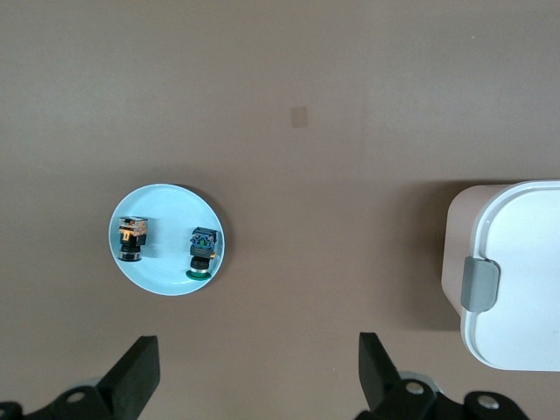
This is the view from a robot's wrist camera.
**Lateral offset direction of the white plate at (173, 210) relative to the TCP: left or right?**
left

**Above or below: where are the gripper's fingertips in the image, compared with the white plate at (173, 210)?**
below

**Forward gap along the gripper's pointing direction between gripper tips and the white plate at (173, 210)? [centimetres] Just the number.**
37.0

